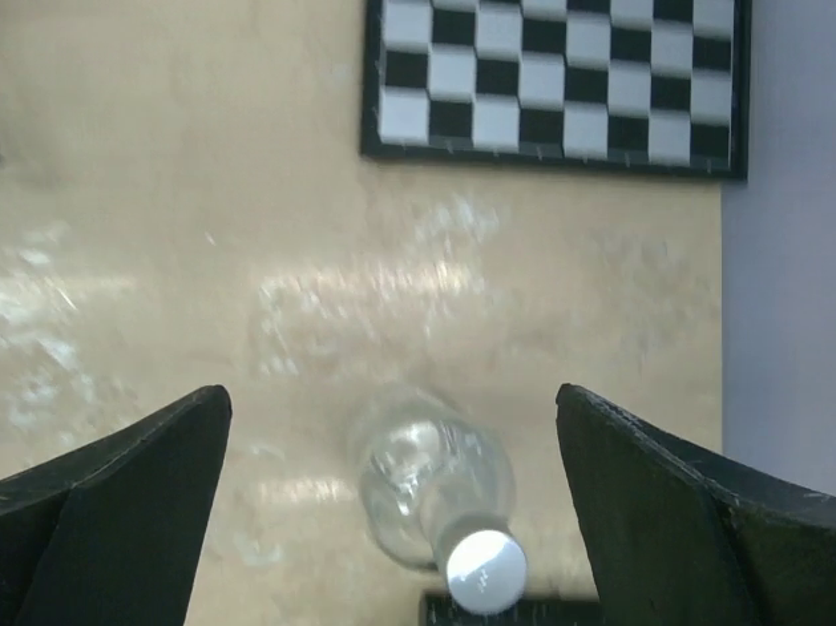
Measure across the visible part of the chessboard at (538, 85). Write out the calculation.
Physical size ≈ 31.6 cm
Endpoints: (365, 83), (748, 89)
Apparent size = √((748 − 365)² + (89 − 83)²) = 383 px
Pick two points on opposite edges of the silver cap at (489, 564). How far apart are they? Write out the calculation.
Physical size ≈ 3.1 cm
Endpoints: (446, 581), (522, 553)
Apparent size = √((522 − 446)² + (581 − 553)²) = 81 px
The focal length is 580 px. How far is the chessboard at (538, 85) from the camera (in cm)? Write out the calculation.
Depth = focal length × physical size ÷ apparent size = 580 × 31.6 ÷ 383 = 47.9 cm
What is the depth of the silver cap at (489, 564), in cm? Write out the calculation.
Depth = focal length × physical size ÷ apparent size = 580 × 3.1 ÷ 81 = 22.2 cm
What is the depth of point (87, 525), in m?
0.081
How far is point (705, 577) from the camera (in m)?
0.080
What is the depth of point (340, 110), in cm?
45.2
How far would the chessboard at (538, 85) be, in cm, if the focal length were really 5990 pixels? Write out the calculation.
Depth = focal length × physical size ÷ apparent size = 5990 × 31.6 ÷ 383 = 494.2 cm
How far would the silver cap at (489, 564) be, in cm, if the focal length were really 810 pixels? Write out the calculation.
Depth = focal length × physical size ÷ apparent size = 810 × 3.1 ÷ 81 = 31.0 cm
